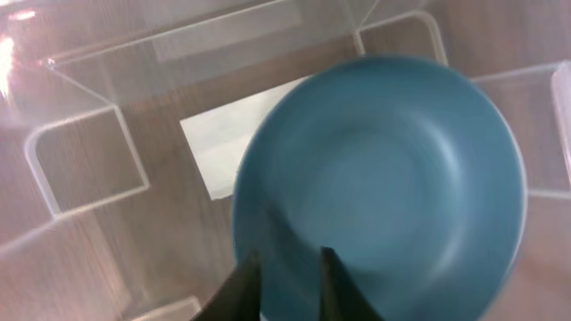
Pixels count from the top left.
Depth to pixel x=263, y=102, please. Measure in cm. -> Around 24.8 cm.
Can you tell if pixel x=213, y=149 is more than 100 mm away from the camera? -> Yes.
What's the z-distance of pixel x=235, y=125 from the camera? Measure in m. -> Around 0.246 m.
